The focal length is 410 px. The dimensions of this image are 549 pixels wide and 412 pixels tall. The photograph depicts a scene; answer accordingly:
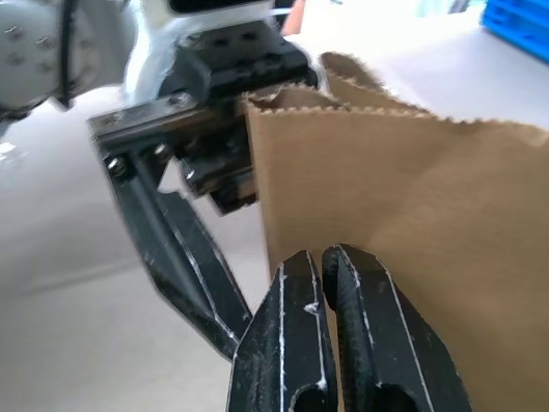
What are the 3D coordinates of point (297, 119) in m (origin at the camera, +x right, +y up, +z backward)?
(0.005, 0.019, -0.091)

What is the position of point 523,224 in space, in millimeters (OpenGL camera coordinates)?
(52, -4, -84)

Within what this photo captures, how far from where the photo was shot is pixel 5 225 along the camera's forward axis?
28.2 cm

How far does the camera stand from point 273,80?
0.137 m

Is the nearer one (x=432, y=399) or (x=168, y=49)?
(x=432, y=399)

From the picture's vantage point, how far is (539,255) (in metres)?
0.085

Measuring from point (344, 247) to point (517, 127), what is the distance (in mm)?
43

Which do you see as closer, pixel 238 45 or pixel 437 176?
pixel 437 176

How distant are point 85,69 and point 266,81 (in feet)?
0.341

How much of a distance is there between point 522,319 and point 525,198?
2.7cm

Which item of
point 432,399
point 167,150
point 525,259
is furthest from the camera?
point 167,150

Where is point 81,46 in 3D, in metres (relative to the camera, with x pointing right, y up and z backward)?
(-0.085, 0.071, -0.182)

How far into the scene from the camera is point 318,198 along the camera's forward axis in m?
0.098

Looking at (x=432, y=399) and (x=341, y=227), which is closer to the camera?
(x=432, y=399)

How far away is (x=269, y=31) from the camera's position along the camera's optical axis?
0.471ft

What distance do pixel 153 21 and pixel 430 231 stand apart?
0.106 meters

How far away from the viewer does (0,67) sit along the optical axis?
17.3 cm

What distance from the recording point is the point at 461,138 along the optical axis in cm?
8.4

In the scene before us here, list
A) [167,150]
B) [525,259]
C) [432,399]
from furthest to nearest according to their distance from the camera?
[167,150] → [525,259] → [432,399]

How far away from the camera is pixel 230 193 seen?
0.145 meters

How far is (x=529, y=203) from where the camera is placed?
8.3 cm

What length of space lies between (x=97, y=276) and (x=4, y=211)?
11.2 centimetres

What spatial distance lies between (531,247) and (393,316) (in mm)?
40
